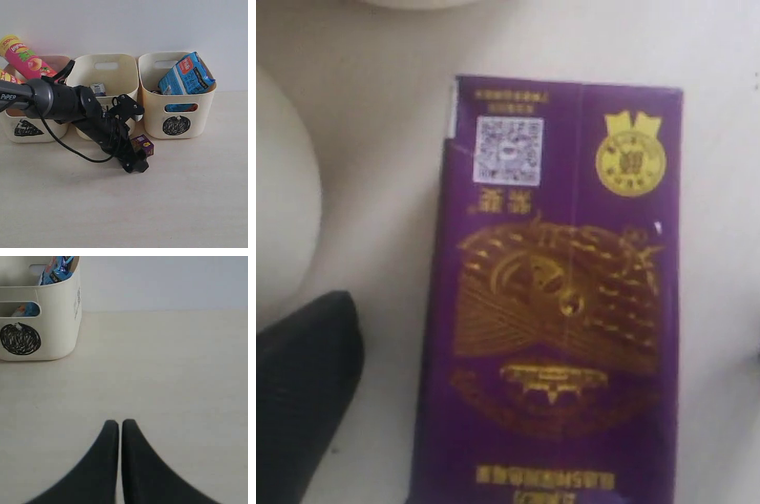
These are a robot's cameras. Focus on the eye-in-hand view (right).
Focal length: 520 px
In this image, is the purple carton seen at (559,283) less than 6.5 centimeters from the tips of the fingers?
yes
